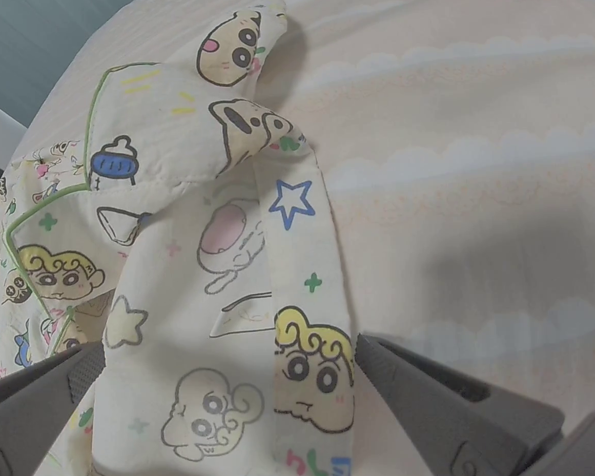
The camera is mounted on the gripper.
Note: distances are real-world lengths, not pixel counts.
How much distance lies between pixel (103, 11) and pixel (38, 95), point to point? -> 38.3 inches
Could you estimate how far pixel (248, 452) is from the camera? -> 3.5 inches
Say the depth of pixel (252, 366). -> 4.1 inches
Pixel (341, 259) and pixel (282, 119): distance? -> 2.8 inches
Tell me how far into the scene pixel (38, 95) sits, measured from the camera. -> 45.0 inches
